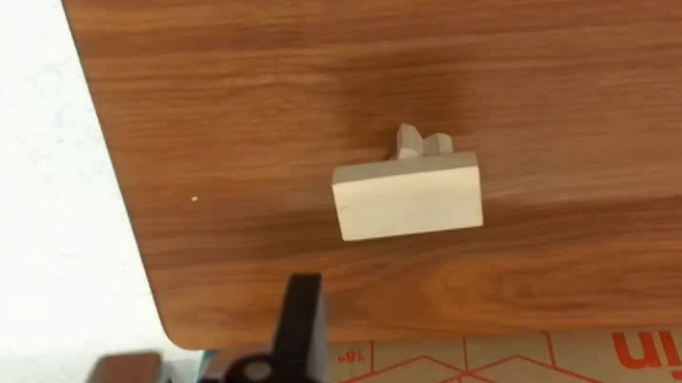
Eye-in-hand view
true length of the rectangular block at pixel (408, 196) - 2 inches.
the rectangular block at pixel (408, 196) camera distance - 11 inches.
